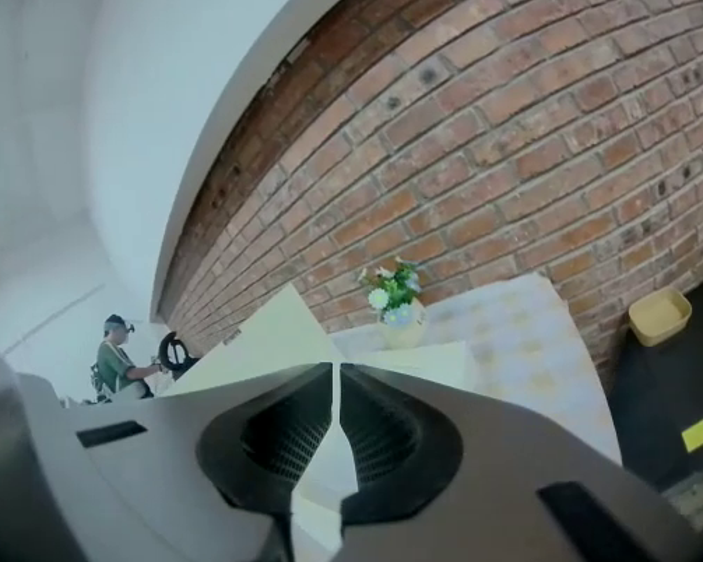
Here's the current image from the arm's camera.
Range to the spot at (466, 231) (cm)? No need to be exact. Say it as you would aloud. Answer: forty-one centimetres
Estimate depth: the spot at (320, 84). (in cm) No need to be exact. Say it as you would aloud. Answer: thirty-four centimetres
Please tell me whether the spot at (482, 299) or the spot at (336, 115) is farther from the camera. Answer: the spot at (482, 299)
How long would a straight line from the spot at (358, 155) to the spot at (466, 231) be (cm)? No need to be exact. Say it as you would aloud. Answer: twenty-eight centimetres
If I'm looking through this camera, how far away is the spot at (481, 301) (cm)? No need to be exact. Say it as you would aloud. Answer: forty-three centimetres
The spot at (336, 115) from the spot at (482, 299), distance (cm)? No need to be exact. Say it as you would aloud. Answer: fifty-two centimetres
